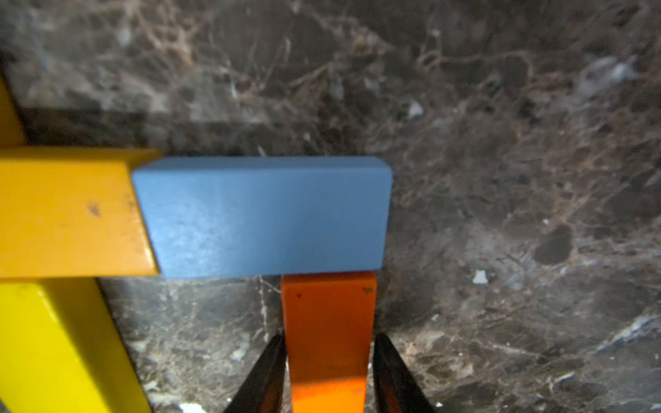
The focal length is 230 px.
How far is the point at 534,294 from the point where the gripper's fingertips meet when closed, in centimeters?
9.0

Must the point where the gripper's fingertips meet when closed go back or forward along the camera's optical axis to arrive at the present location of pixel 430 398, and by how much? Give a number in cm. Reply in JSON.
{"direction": "forward", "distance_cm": 2.6}

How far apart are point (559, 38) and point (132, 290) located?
0.485 feet

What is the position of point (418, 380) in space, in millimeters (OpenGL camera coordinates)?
(45, -78, -114)

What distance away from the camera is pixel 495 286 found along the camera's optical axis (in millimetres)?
95

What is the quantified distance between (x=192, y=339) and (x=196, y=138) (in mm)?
73

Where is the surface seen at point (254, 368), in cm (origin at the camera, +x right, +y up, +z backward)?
(-2.3, -4.7, -7.3)

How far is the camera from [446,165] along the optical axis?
7.3cm

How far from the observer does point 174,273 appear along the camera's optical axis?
0.062 meters

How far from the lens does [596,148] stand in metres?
0.076

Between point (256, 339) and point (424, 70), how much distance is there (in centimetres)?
10.5

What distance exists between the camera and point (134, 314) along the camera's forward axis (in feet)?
0.272

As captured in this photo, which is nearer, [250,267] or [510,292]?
[250,267]

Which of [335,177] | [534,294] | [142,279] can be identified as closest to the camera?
[335,177]

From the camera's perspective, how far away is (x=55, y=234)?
54 millimetres

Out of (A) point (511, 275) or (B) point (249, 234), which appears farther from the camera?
(A) point (511, 275)

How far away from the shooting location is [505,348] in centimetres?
11.1

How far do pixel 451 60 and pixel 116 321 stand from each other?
0.135m

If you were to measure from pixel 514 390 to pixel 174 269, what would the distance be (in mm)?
175

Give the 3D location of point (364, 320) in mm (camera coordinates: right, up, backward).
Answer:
(13, -35, -79)

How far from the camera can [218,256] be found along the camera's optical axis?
0.201 feet

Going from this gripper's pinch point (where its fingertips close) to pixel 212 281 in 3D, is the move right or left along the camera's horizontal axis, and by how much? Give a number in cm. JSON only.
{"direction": "left", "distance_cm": 4.1}

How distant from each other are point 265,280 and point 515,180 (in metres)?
0.091

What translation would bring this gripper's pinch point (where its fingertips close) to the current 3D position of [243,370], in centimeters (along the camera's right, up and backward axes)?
(-3.7, -1.4, -0.4)

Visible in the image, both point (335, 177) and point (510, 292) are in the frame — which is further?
point (510, 292)

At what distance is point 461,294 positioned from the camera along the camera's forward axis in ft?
0.310

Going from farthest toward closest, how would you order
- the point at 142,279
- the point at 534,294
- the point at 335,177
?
the point at 534,294 > the point at 142,279 > the point at 335,177
